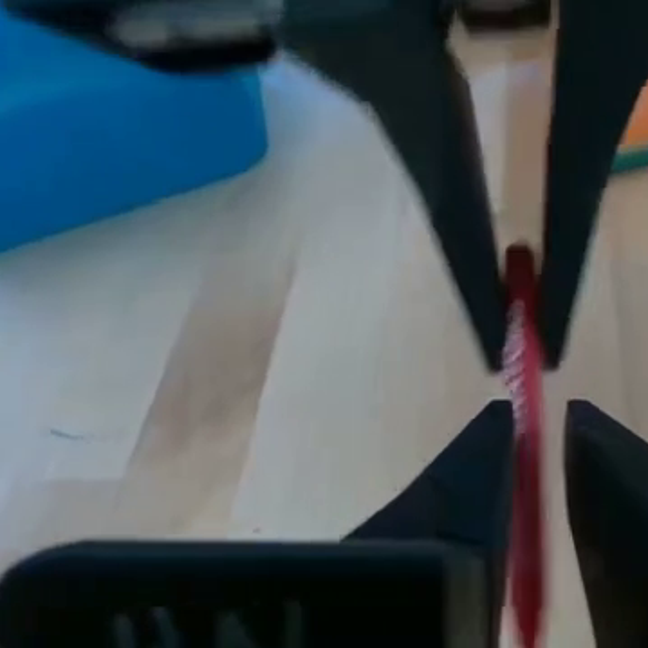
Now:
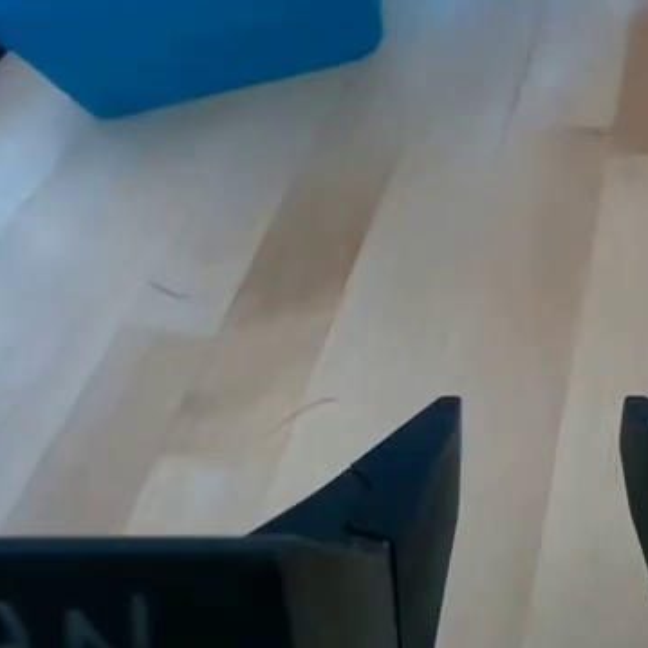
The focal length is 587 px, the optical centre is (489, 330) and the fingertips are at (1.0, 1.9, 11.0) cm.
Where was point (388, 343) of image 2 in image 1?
[308, 457]
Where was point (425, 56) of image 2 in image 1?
[313, 162]
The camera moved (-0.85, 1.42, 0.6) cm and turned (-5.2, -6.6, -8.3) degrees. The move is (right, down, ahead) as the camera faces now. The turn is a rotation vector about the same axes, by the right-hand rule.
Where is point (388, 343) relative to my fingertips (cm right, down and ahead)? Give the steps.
Match in image 1: (308, 457)
Lens distortion: small
Corrected for the turn = (308, 457) rotated by (5.2, 6.6, 8.3) degrees = (370, 378)
Disparity in y = 378 - 343 = 35 px
Pixels from centre = 378 - 330 = 48 px
Depth = (focal length · move down - pixels from centre · move ahead) / disparity = (587 · 1.42 - 48 · 0.6) / 35 = (833.54 - 28.8) / 35 = 804.74 / 35 = 23.0 cm
Right of the camera = (x - centre x) · depth / focal length = (388 - 489) · 23.0 / 587 = -4.0 cm
Down from the camera = (y - centre y) · depth / focal length = (343 - 330) · 23.0 / 587 = 0.5 cm
From the fingertips = (right, down, depth) - fingertips = (-4.0, 0.5, 23.0) - (1.0, 1.9, 11.0) = (-5.0, -1.4, 12.0) cm
Between the fingers? no
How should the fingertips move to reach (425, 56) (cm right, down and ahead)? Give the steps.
Match in image 1: (313, 162)
Lens distortion: small
Corrected for the turn = (313, 162) rotated by (5.2, 6.6, 8.3) degrees = (410, 89)
Disparity in y = 89 - 56 = 33 px
Pixels from centre = 89 - 330 = -241 px
Depth = (focal length · move down - pixels from centre · move ahead) / disparity = (587 · 1.42 - (-241) · 0.6) / 33 = (833.54 - (-144.6)) / 33 = 978.14 / 33 = 29.6 cm
Right of the camera = (x - centre x) · depth / focal length = (425 - 489) · 29.6 / 587 = -3.2 cm
Down from the camera = (y - centre y) · depth / focal length = (56 - 330) · 29.6 / 587 = -13.8 cm
From the fingertips = (right, down, depth) - fingertips = (-3.2, -13.8, 29.6) - (1.0, 1.9, 11.0) = (-4.2, -15.7, 18.6) cm
Between the fingers? no
